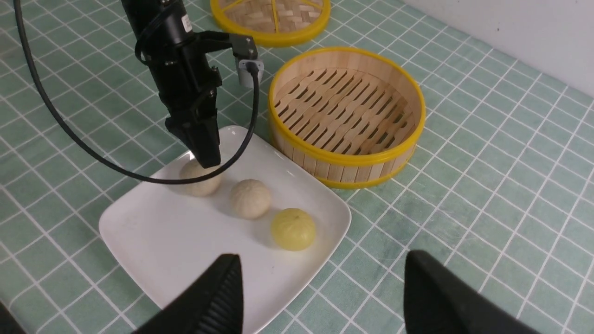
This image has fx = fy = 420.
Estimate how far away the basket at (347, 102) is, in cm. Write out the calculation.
Actual span ≈ 22.9 cm
Opposite edges: (281, 67), (408, 158)
Span in the image = sqrt((408 - 281)^2 + (158 - 67)^2) = 156 px
Depth = focal length * actual span / span in the image = 420 * 22.9 / 156 = 61.7 cm
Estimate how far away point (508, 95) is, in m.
0.73
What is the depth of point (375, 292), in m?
0.50
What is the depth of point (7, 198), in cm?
53.7
